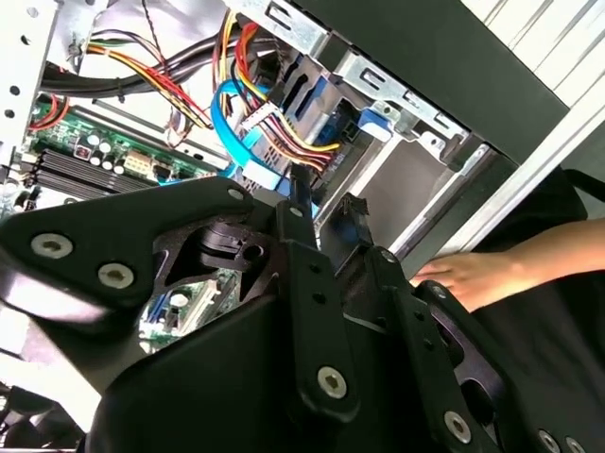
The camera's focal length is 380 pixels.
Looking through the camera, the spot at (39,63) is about 14 cm away.
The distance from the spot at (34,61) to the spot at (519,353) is 77 cm.
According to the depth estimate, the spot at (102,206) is 8 cm from the camera.
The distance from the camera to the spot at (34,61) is 14 cm.
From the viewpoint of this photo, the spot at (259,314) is 8 cm away.
